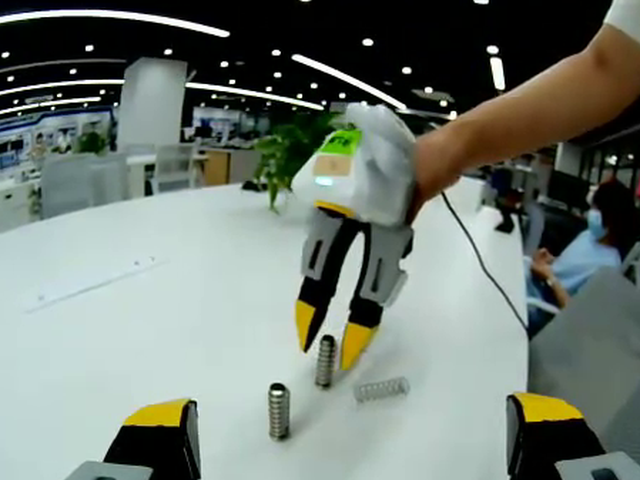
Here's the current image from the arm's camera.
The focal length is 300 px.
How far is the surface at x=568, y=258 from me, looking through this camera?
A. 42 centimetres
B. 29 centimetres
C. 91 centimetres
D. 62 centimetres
C
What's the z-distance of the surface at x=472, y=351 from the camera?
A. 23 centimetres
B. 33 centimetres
B
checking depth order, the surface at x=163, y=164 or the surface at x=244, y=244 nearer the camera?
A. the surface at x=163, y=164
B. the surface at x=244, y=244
B
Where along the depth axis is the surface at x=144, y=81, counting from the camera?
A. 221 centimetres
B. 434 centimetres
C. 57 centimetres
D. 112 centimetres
B
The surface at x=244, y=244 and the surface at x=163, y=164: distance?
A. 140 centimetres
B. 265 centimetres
B
